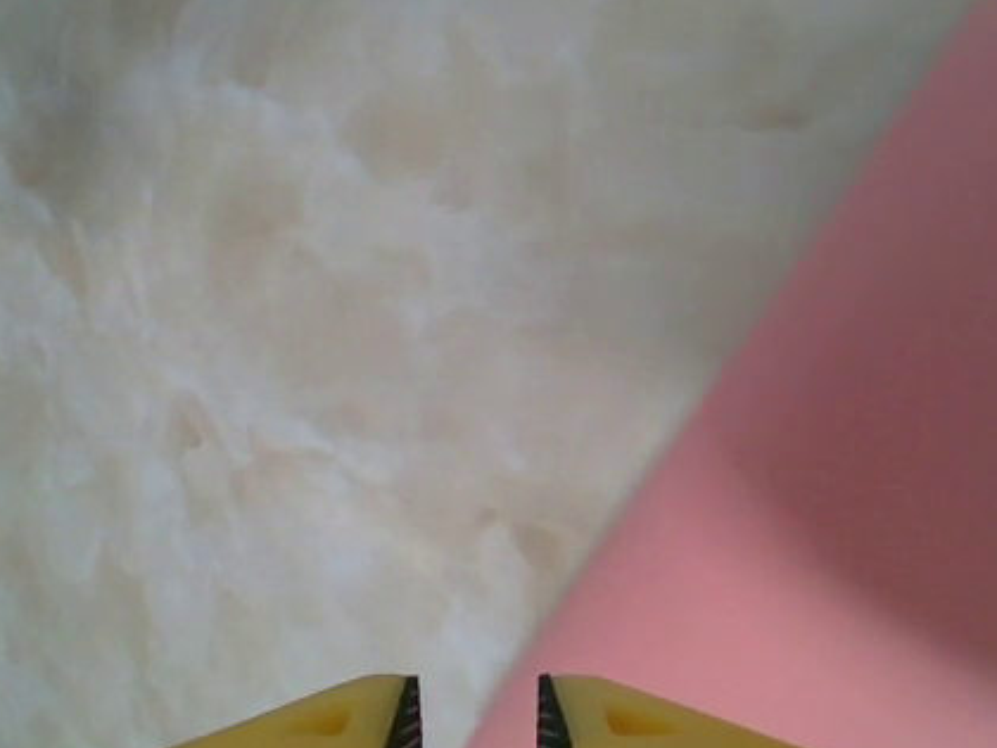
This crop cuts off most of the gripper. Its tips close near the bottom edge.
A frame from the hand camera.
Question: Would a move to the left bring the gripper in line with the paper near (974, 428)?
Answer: No.

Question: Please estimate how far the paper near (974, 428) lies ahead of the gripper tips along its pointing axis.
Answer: Around 3.0 cm to go.

